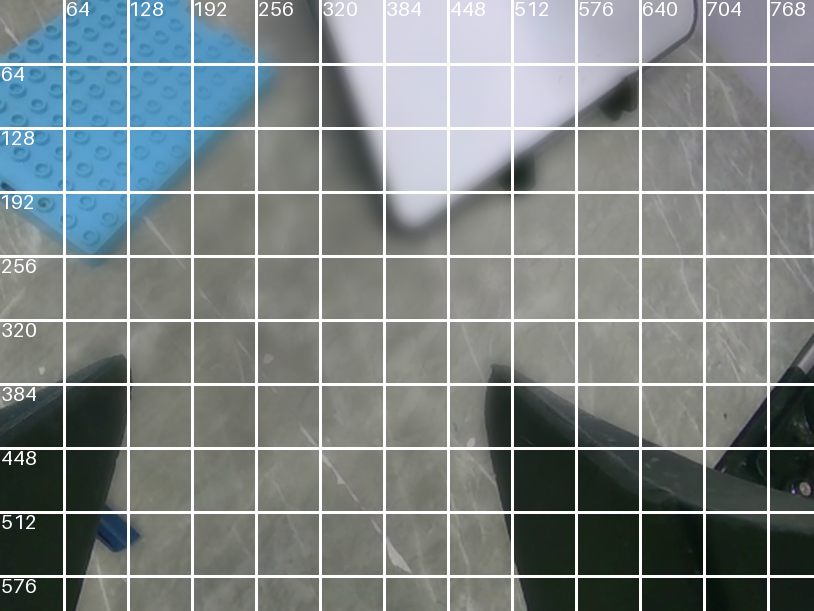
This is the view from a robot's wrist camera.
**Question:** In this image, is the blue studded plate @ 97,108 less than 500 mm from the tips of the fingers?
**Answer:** Yes

